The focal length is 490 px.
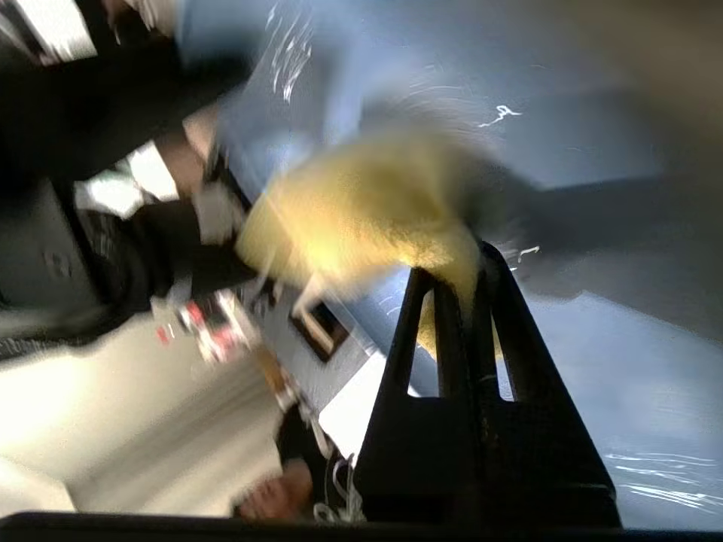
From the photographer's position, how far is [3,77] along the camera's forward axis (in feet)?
0.45

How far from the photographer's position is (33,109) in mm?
139

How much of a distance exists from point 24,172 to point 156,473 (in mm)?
4111

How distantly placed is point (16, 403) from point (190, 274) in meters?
3.71

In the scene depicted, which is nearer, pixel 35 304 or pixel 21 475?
pixel 35 304

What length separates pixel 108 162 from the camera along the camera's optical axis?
0.477 feet

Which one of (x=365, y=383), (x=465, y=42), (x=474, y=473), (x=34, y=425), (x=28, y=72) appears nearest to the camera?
(x=474, y=473)

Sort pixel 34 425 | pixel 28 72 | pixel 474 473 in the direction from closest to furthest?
pixel 474 473 < pixel 28 72 < pixel 34 425

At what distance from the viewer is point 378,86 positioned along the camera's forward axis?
0.14 metres

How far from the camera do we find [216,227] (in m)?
0.35

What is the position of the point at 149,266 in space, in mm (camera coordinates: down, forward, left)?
(-3, 329, 136)

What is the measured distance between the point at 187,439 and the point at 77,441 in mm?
721

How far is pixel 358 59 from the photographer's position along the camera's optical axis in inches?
5.50

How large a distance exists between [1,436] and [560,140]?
4184 mm

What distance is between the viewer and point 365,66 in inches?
5.48

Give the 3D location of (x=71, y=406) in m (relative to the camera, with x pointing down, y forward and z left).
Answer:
(0.923, 3.487, 1.953)

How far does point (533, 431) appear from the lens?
0.246 ft

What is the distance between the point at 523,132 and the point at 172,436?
4.18m

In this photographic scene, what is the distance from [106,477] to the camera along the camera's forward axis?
3.75 m

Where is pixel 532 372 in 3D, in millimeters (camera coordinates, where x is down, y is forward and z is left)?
(18, 86, -31)

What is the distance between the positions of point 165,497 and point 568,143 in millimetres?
4127

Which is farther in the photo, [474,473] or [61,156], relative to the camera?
[61,156]

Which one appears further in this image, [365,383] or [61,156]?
[365,383]
